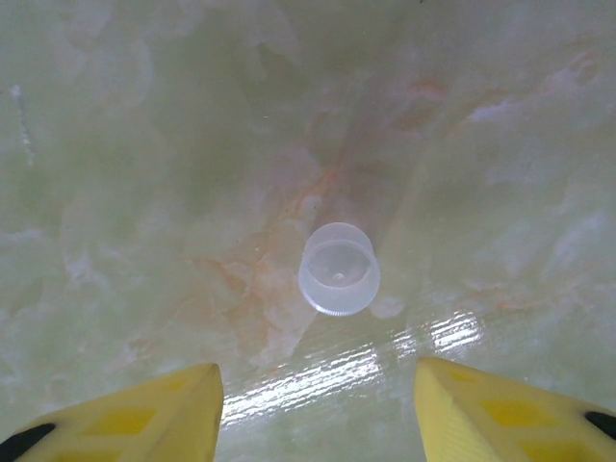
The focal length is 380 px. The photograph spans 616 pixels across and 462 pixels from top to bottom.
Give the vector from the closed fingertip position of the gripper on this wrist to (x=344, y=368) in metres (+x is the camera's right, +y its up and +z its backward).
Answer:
(0.012, -0.018, -0.056)

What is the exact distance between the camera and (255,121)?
13.0 centimetres

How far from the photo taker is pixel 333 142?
0.427 feet

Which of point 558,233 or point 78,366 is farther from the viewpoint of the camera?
point 78,366

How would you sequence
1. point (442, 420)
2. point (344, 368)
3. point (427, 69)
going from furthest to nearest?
1. point (344, 368)
2. point (427, 69)
3. point (442, 420)

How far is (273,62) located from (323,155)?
35mm

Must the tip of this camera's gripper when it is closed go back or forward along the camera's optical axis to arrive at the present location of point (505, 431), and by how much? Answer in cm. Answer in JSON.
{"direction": "back", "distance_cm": 3.3}

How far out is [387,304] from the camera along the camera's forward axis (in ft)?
0.465

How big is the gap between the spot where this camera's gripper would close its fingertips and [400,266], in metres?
0.060

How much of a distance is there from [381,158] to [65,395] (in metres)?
0.165

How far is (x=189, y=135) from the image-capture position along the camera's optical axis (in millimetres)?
133

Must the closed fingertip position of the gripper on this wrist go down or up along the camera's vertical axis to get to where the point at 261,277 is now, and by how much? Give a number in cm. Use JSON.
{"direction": "up", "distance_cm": 1.9}

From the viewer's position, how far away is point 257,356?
15.0cm

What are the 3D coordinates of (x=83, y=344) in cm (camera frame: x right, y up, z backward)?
(-9.4, -4.7, -15.4)

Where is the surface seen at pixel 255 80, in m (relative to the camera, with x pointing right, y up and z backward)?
(-0.019, 0.052, -0.127)

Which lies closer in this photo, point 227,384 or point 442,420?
point 442,420

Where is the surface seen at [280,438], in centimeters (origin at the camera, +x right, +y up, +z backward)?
(-1.3, -8.8, -15.8)

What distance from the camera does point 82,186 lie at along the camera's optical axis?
13.9cm

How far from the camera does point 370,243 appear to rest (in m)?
0.137

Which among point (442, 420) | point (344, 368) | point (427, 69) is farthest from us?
point (344, 368)

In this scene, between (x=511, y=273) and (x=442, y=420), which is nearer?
(x=442, y=420)

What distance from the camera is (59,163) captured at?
0.138 metres

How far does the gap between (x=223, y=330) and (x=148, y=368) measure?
0.038m

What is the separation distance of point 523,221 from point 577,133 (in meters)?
0.034

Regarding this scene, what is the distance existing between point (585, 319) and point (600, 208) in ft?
0.137

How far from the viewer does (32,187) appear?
141 millimetres
